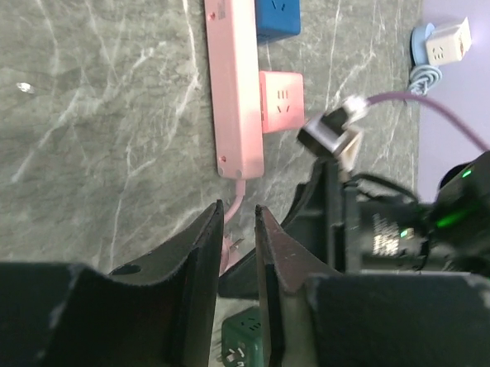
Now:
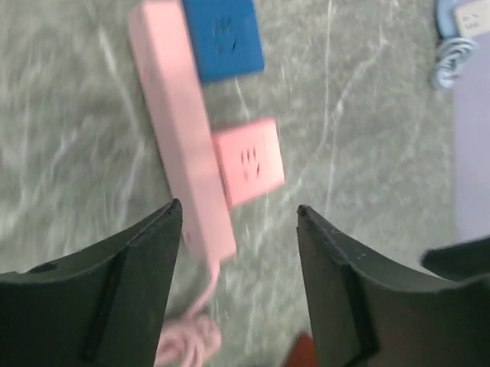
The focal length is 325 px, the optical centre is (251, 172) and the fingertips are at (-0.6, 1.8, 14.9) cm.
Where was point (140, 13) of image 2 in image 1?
out of view
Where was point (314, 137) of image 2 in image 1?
[317, 114]
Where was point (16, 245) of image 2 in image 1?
[95, 127]
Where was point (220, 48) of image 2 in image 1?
[274, 4]
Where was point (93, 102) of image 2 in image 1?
[168, 32]
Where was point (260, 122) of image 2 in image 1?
[293, 73]
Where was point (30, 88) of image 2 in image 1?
[128, 6]
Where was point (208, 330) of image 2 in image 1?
[227, 247]
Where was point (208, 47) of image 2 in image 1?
out of view
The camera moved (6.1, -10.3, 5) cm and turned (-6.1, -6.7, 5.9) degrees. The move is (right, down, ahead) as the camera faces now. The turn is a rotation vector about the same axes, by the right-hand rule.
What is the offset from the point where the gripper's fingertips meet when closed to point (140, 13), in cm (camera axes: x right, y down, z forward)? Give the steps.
Same point in image 1: out of view, so can't triangulate
Depth by eye ≈ 21.5 cm
Right of the camera ≈ -7.5 cm
Down from the camera ≈ -10.6 cm
From the fingertips = (right, down, depth) - fingertips = (-7.5, -10.6, 21.5) - (-0.6, 1.8, 14.9) = (-6.9, -12.4, 6.6) cm
Between the fingers? no
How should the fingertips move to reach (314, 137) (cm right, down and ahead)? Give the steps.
Same point in image 1: (317, 114)
Lens distortion: small
Without the rotation = (317, 114) rotated by (6.1, 6.7, -5.9) degrees = (351, 66)
Disparity in y = 66 - 137 = -71 px
Pixels from centre = 66 - 172 = -106 px
Depth = (focal length × move down - pixels from centre × move ahead) / disparity = (325 × (-10.3) - (-106) × 5) / (-71) = (-3347.5 - (-530)) / (-71) = -2817.5 / (-71) = 39.7 cm
Right of the camera = (x - centre x) × depth / focal length = (314 - 251) × 39.7 / 325 = 7.7 cm
Down from the camera = (y - centre y) × depth / focal length = (137 - 172) × 39.7 / 325 = -4.3 cm
From the fingertips = (right, down, depth) - fingertips = (7.7, -4.3, 39.7) - (-0.6, 1.8, 14.9) = (8.3, -6.1, 24.8) cm
Between the fingers? no
